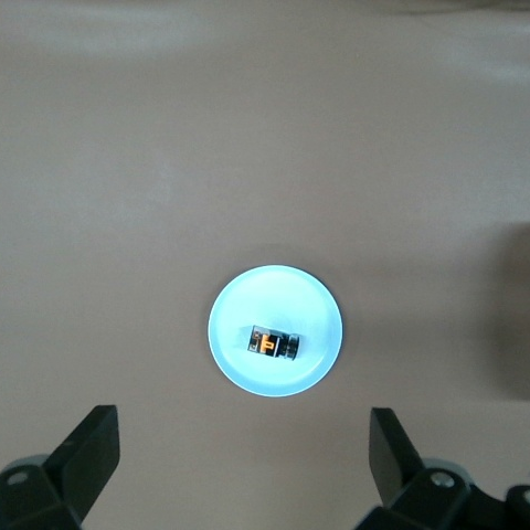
Q: Along the line the hand is pointing, how far ahead of the fingertips does the light blue plate at (275, 297) lie? (in centimeters) Answer in JSON.
A: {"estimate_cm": 44.0}
Q: From the wrist camera, does the light blue plate at (275, 297) show up left or right of the gripper? Answer in JSON.
A: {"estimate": "right"}
